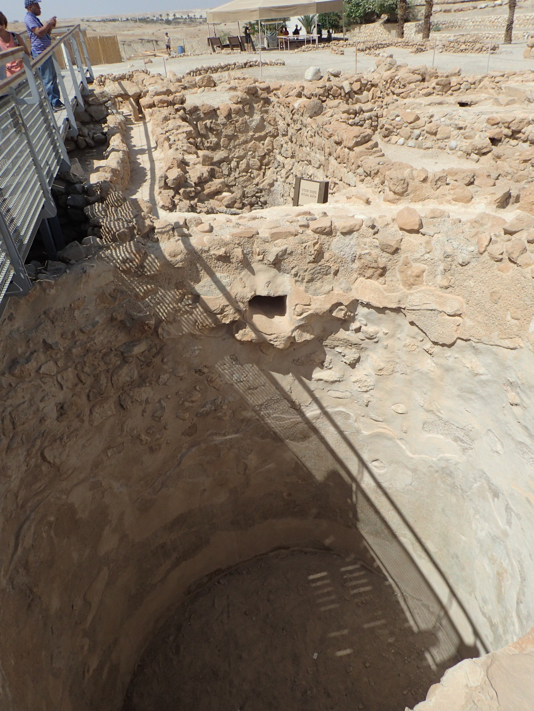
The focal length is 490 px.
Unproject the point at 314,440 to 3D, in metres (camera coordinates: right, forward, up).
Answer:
(0.54, 5.64, -0.98)

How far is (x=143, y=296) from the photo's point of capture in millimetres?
4301

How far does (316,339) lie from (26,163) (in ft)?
9.55

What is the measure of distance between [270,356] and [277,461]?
57.8 inches

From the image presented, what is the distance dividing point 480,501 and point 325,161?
4.46 m

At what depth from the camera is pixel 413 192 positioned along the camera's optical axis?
461cm

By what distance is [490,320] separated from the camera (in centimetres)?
410

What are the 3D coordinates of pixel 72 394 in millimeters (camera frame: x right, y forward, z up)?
(-1575, 4004, -319)

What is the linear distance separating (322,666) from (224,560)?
1.62m

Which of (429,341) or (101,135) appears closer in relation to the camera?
(429,341)

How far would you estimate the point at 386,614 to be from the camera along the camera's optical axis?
223 inches

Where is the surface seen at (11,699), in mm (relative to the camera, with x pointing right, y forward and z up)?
(-1602, 3100, -2160)

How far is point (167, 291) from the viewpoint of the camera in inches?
172

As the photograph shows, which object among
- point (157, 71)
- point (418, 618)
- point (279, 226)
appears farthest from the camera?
point (157, 71)

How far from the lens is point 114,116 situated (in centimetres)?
684

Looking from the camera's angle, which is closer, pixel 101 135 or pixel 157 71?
pixel 101 135

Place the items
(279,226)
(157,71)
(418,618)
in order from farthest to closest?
(157,71)
(418,618)
(279,226)

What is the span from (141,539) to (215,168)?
472 cm

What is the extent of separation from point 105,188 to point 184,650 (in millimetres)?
4911

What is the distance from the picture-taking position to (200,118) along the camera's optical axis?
7.41 m

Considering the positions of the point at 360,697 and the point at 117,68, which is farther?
the point at 117,68

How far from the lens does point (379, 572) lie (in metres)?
6.03

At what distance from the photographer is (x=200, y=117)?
739 centimetres
